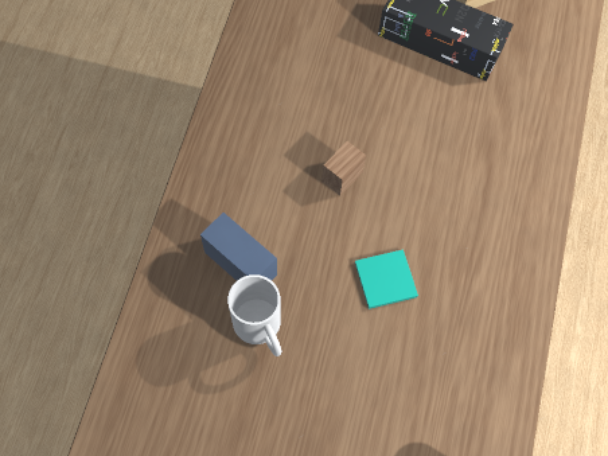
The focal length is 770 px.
- depth to the spot at (269, 190): 118 centimeters
- the box at (444, 28)–the mug at (256, 307) distance: 53 centimeters
- the box at (444, 28) depth value: 122 centimeters
- the tile at (386, 279) depth (from camera): 112 centimeters
- measured depth of the block at (343, 168): 114 centimeters
- the spot at (377, 271) distance from viewpoint: 112 centimeters
